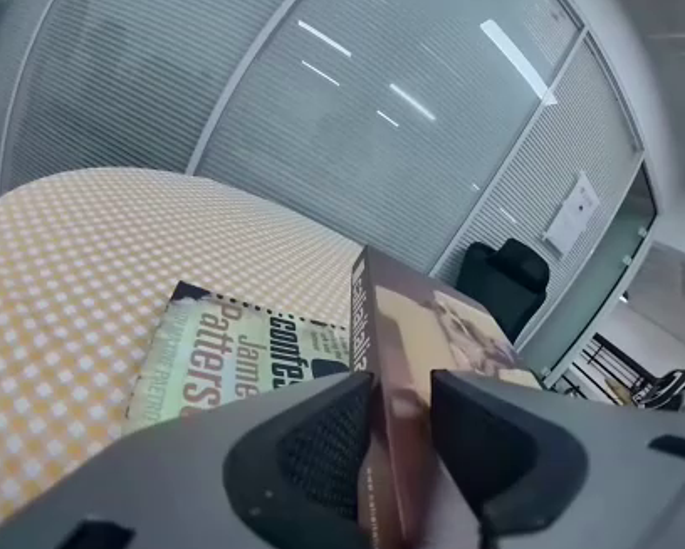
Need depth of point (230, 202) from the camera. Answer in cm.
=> 63.2 cm
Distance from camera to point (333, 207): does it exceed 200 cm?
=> no
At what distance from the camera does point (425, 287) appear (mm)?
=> 172 mm
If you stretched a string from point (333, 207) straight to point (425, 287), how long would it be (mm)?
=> 844 mm
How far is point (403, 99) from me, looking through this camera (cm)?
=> 79.2 cm
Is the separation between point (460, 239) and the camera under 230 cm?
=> yes
